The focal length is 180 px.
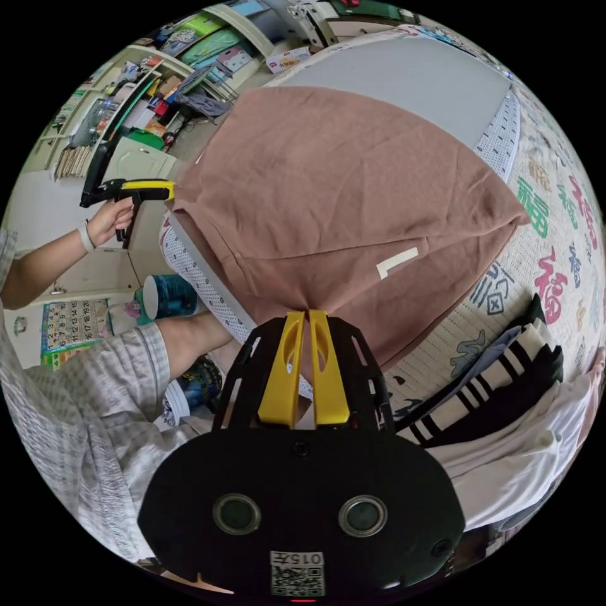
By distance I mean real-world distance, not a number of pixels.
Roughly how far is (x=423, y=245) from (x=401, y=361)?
14.6 centimetres

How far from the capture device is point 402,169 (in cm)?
15.5

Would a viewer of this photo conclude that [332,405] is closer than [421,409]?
Yes

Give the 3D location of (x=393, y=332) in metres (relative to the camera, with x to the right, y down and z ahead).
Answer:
(0.102, 0.026, 0.192)

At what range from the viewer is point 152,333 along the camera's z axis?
0.899 ft

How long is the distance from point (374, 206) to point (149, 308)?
3.453 ft

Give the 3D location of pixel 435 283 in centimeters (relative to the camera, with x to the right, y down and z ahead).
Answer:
(15.0, -3.0, 17.2)

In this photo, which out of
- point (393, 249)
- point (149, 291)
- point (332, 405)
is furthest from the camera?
point (149, 291)

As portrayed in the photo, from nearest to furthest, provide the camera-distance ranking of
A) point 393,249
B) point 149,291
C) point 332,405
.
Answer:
point 332,405 → point 393,249 → point 149,291

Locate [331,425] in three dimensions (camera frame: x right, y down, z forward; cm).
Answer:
(1.0, 4.4, 6.0)

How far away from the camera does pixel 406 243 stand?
0.16m

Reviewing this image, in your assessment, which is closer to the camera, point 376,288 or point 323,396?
point 323,396

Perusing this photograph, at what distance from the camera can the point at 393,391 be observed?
214 millimetres

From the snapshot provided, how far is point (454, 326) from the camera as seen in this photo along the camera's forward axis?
0.18 metres

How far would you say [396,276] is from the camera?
7.24 inches

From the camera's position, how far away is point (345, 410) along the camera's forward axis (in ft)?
0.21

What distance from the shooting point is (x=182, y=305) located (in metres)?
0.81

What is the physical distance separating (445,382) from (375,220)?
0.749 feet

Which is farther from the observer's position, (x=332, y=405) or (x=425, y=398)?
(x=425, y=398)

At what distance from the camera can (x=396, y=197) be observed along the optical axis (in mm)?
164

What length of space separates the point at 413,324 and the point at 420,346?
0.04 m

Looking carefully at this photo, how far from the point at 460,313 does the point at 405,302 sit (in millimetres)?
82

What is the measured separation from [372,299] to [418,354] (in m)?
0.10
